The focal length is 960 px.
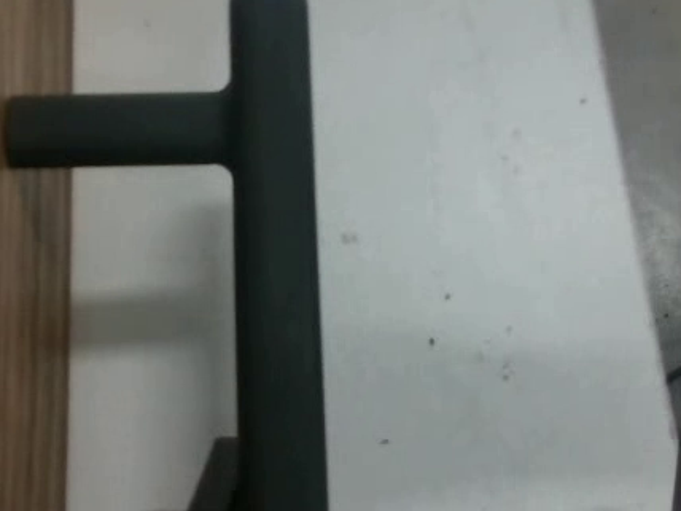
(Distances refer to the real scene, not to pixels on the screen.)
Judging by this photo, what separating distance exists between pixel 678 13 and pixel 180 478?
76.5cm

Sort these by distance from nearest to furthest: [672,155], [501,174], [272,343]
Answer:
[272,343] < [501,174] < [672,155]

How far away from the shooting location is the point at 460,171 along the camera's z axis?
0.798 feet

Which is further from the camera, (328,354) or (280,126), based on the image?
(328,354)

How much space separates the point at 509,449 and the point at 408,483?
0.025 metres

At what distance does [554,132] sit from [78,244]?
123 millimetres

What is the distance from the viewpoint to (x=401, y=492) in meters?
0.222

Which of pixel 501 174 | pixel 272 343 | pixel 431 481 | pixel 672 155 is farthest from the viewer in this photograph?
pixel 672 155

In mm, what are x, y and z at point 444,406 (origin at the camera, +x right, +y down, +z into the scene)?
(25, 36, 227)

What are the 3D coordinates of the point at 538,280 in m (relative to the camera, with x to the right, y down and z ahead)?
(0.048, 0.006, 0.236)

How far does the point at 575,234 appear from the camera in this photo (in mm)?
240

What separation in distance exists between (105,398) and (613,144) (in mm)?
141

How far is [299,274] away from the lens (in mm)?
141

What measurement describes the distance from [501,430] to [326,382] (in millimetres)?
42

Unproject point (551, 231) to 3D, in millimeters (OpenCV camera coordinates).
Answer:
(52, -6, 240)

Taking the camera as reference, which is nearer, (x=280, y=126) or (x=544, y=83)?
(x=280, y=126)

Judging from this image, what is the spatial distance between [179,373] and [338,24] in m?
0.100

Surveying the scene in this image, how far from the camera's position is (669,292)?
0.797m

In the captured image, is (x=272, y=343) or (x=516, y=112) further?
(x=516, y=112)

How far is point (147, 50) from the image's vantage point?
0.830 ft

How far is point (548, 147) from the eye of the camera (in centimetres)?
24.5

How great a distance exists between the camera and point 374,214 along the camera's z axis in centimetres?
24.1

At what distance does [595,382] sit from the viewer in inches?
9.05
